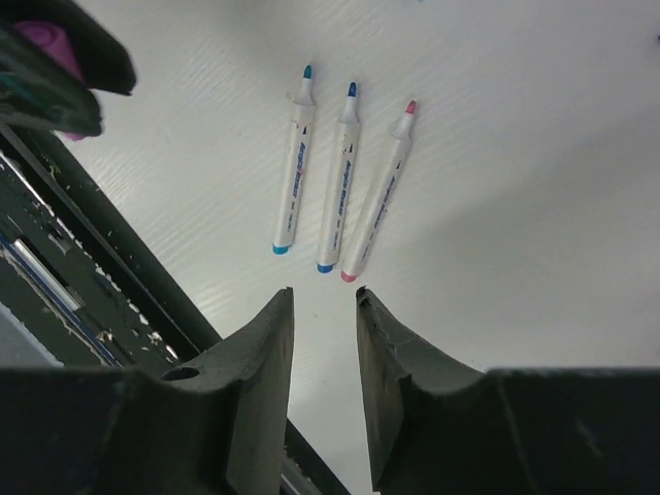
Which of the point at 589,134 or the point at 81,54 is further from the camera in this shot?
the point at 589,134

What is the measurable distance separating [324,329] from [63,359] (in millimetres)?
244

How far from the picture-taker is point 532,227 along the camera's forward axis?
0.221 metres

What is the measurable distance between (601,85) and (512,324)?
0.138 m

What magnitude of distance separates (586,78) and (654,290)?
122mm

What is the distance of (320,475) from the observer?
1.152 ft

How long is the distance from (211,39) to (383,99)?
0.327ft

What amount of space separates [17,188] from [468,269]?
32.1cm

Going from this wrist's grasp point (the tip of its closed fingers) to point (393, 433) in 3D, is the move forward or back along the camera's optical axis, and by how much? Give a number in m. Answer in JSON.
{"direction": "back", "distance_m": 0.083}

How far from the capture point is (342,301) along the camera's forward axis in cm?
26.8

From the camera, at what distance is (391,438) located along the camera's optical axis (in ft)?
0.227

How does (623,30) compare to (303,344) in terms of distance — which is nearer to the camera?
(623,30)

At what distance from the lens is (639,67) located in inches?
7.15

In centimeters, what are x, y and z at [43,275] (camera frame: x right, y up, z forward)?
(-22.9, -2.2, 31.9)

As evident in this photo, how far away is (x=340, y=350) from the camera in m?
0.285

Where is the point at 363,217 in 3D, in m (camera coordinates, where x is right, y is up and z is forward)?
(0.020, 0.019, 0.236)

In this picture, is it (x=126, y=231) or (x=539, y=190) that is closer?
(x=539, y=190)

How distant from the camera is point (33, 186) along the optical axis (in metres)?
0.290

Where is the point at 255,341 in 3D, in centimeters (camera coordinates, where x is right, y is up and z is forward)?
(-1.7, -2.2, 9.3)

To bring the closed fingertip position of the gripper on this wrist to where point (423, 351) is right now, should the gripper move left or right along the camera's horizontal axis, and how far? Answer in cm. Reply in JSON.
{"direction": "right", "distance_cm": 2.2}

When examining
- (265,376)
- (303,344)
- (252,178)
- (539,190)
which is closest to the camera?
(265,376)

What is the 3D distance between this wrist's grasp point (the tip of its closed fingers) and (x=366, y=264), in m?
0.107

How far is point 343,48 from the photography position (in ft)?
0.677

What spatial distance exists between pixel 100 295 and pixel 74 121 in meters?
0.253

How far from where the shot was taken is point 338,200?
0.763 feet

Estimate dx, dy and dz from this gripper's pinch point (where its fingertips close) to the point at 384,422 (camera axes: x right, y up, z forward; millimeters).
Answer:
(12, -17, -72)

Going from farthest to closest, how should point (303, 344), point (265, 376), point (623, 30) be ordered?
1. point (303, 344)
2. point (623, 30)
3. point (265, 376)
